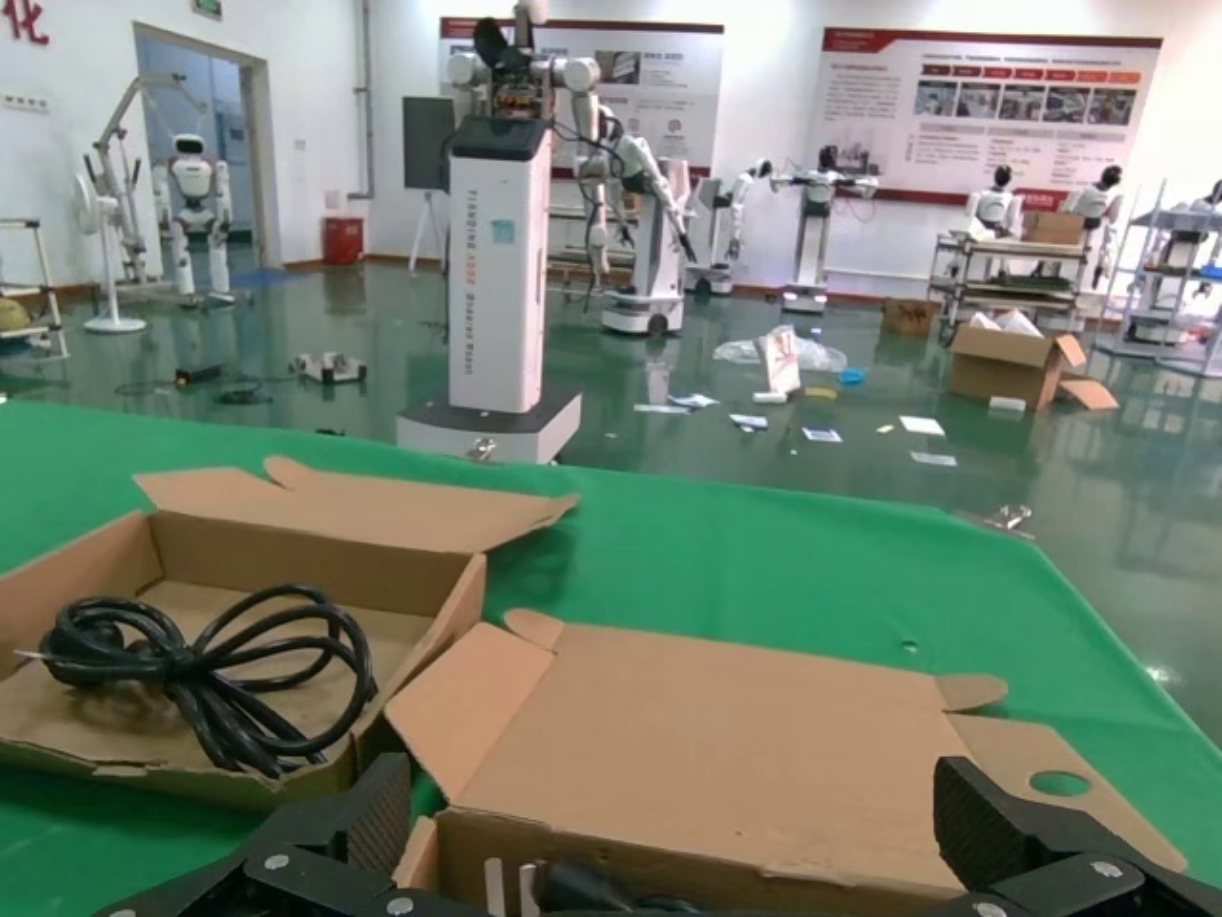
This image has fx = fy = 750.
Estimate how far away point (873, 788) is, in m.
0.353
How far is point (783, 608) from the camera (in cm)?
56.3
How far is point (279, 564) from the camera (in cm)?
52.2
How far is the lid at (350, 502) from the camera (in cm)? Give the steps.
True size ≈ 31.3 cm
Opposite edges: (140, 475), (538, 527)
Size in pixels = sqrt((538 - 140)^2 + (527 - 475)^2) = 401 px
Distance = focal length * true size / size in pixels = 750 * 31.3 / 401 = 58.5 cm
